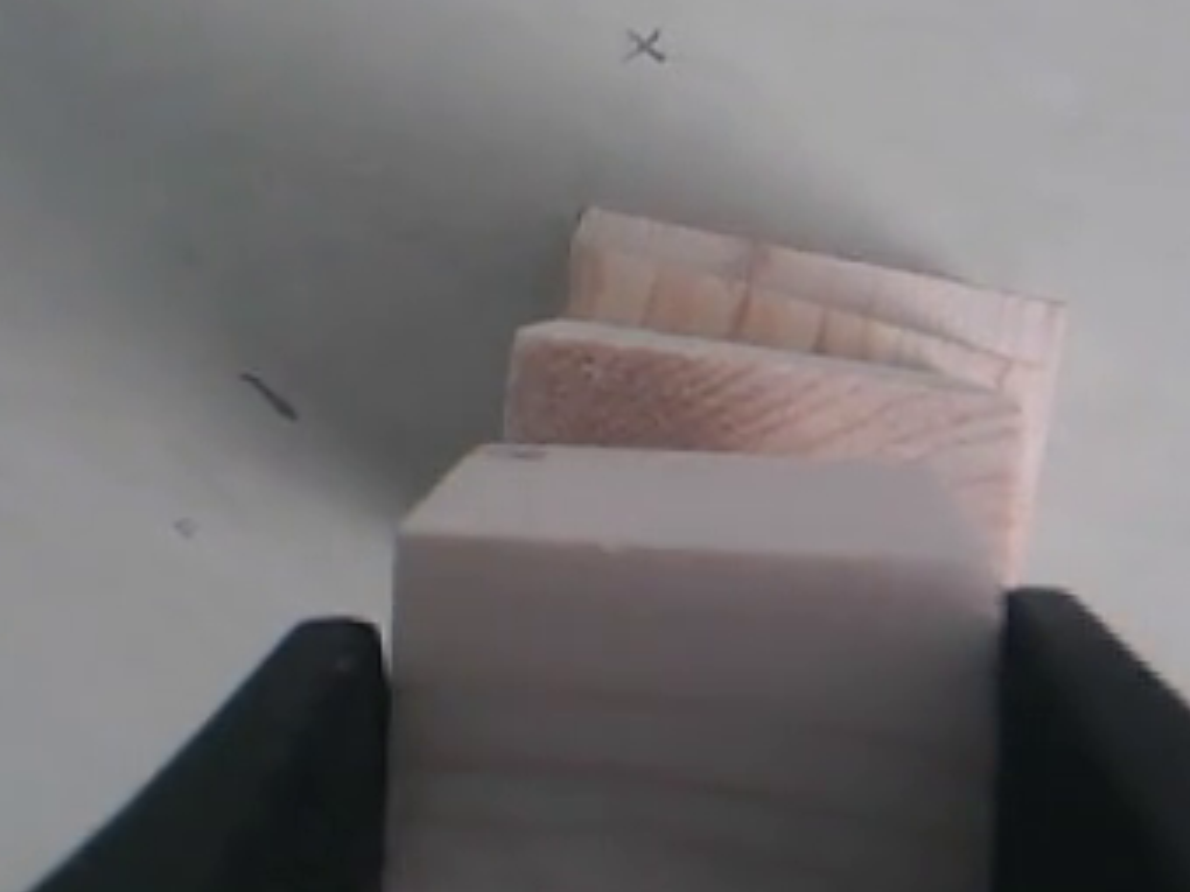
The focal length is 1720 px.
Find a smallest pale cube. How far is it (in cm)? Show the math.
Position in the image: (694, 813)
Endpoints: (394, 782), (989, 804)
Size in the image = √((989 − 394)² + (804 − 782)²) = 595 px
Actual size ≈ 3.9 cm
Depth = focal length × actual size / size in the image = 1720 × 3.9 / 595 = 11.3 cm
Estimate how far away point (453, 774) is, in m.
0.114
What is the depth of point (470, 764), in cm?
11.4
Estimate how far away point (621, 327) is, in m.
0.212
